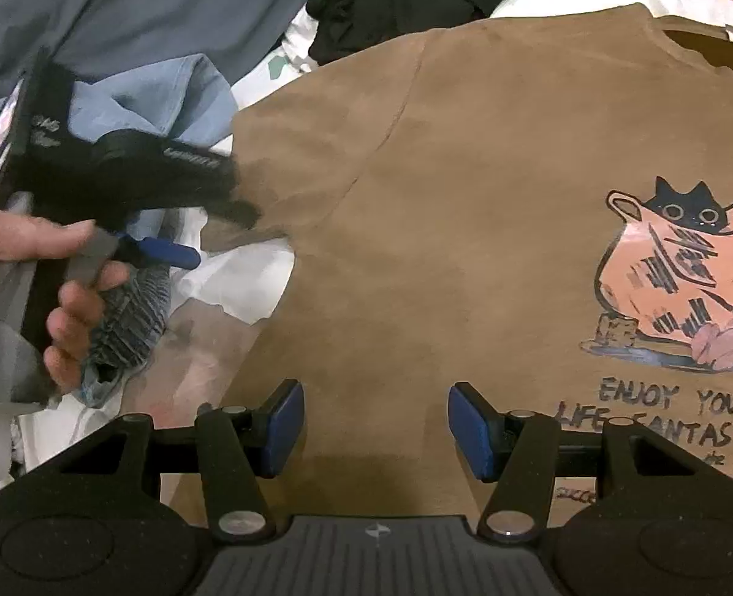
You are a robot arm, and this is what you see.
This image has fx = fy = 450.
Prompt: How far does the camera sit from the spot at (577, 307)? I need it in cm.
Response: About 19.7 centimeters.

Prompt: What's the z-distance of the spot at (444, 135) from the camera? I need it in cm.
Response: Its depth is about 28.3 centimeters.

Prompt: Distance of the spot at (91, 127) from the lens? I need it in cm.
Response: It's about 34.9 centimeters away.

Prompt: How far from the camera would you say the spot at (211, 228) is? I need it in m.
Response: It's about 0.337 meters away.

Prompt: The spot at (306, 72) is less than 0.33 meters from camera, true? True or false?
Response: False

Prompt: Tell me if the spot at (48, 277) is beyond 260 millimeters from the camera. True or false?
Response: False

